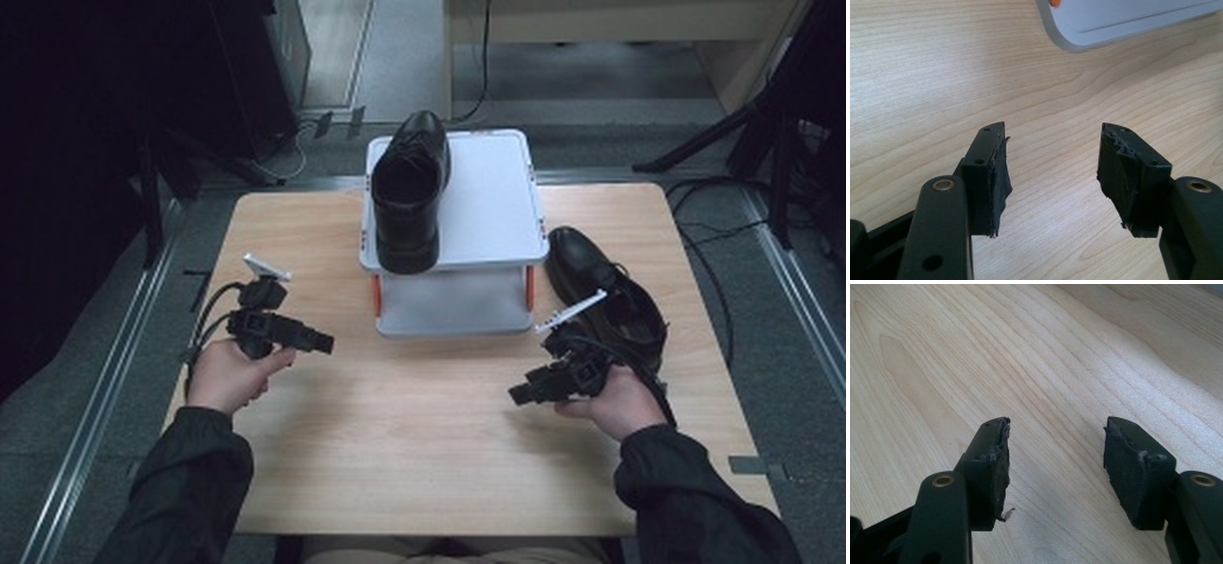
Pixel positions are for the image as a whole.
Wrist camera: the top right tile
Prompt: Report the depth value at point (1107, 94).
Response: 8.0 inches.

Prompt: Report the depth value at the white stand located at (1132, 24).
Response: 8.2 inches.

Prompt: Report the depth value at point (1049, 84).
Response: 7.1 inches.

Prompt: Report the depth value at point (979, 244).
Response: 6.0 inches.

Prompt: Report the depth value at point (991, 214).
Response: 3.1 inches.

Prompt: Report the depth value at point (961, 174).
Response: 3.0 inches.

